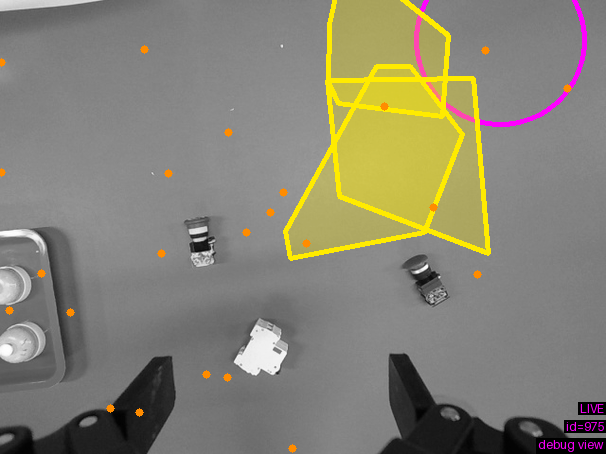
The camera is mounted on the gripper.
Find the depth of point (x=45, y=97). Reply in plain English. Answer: Roughly 59.5 cm.
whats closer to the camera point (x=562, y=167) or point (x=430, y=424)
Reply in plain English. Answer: Point (x=430, y=424) is in front.
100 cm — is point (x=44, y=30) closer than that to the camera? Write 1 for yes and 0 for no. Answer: 1
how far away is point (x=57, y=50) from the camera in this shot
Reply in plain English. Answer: Roughly 59.0 cm from the viewpoint.
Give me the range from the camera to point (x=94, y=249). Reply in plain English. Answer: I'd say 61.0 cm.
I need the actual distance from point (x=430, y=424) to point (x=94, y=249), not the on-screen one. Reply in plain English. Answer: My estimate is 64.1 cm.
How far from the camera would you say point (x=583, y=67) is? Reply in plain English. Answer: It's about 57.6 cm away.
